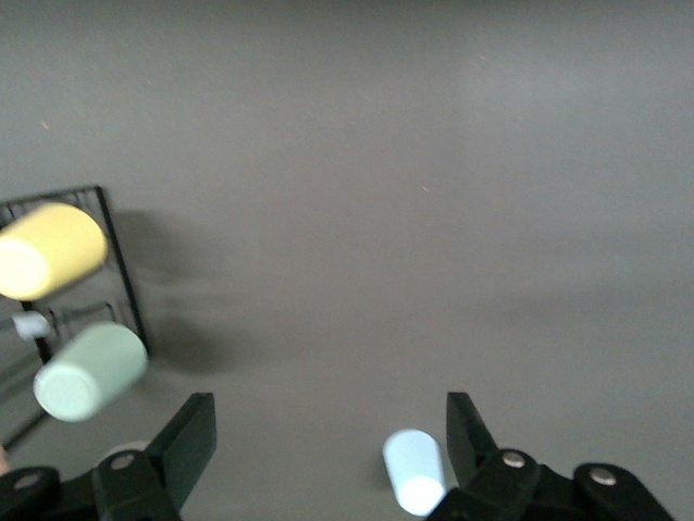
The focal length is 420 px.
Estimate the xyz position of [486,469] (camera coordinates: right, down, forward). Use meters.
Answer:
(0.035, 0.053, 0.105)

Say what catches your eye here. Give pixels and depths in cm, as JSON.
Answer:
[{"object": "green cup", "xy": [89, 373], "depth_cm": 40.5}, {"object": "blue cup", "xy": [414, 472], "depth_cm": 52.2}, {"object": "yellow cup", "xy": [48, 252], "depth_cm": 37.1}]

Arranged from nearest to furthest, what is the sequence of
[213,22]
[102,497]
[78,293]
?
[102,497] → [213,22] → [78,293]

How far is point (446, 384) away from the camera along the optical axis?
0.577m

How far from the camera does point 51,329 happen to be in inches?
21.21

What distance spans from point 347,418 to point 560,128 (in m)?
0.462

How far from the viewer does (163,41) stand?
459mm

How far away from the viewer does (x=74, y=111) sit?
475mm

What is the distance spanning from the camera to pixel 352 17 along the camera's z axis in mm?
457

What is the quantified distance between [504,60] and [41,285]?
0.521 m

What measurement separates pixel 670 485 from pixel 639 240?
39.9 cm

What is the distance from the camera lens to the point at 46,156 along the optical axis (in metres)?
0.487

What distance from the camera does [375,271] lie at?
20.95 inches

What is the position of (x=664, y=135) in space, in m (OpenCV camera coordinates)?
(0.381, -0.150, 0.499)

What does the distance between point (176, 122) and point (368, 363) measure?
381 millimetres

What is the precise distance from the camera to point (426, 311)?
1.798 ft

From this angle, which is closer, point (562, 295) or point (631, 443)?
point (562, 295)
